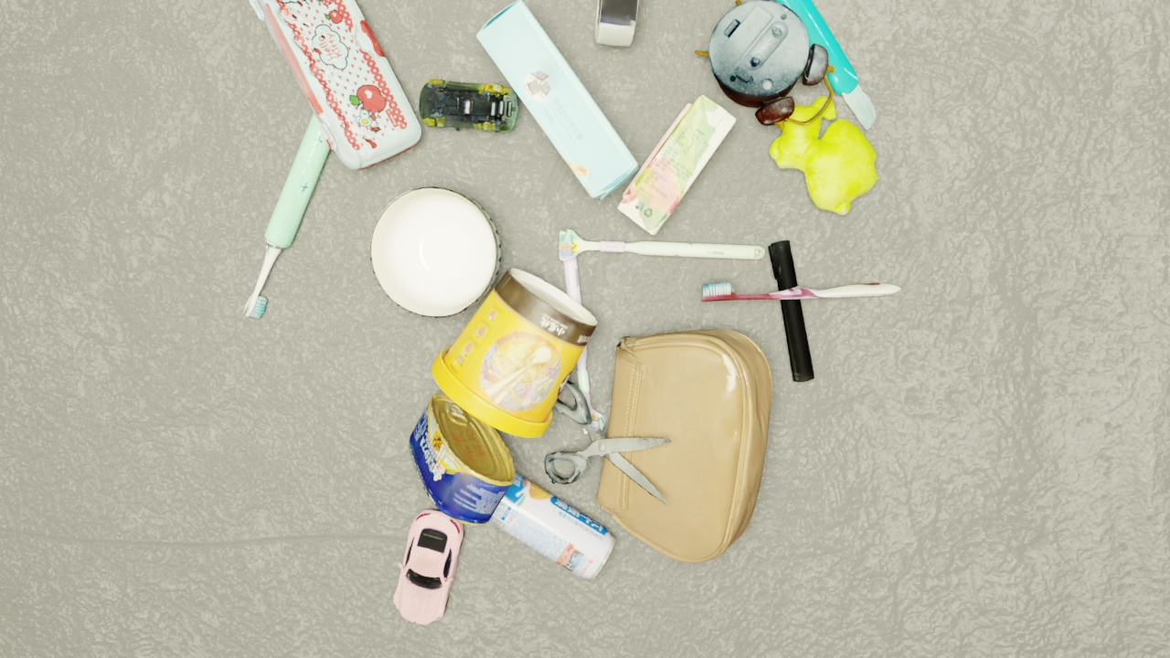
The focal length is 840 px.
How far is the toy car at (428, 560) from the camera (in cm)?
83.3
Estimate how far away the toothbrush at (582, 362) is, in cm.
79.3
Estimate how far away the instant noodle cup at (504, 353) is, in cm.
74.7
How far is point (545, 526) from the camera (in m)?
0.779
